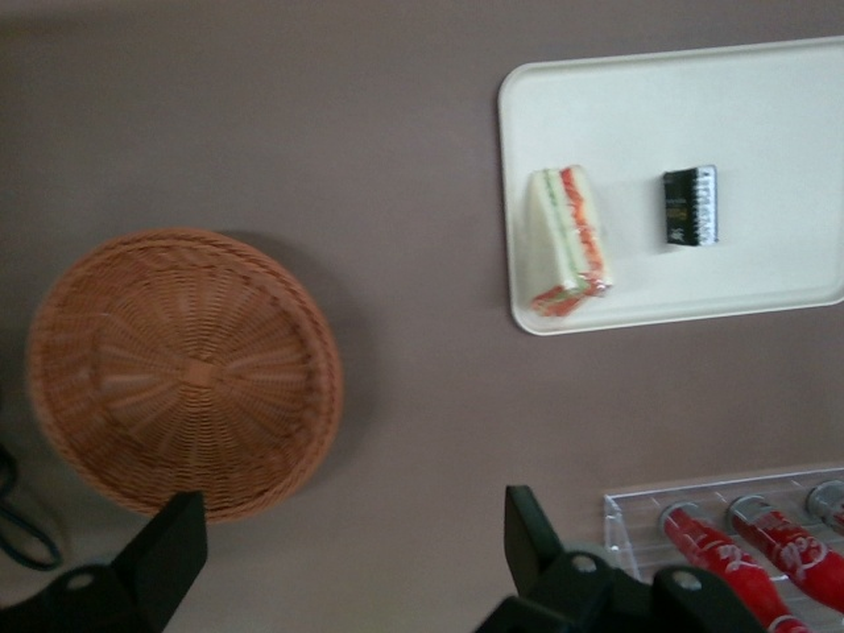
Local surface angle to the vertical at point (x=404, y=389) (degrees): 90
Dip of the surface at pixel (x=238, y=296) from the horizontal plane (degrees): 5
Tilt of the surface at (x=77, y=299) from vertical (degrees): 38
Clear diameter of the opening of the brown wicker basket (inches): 10.9
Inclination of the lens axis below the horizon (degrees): 79
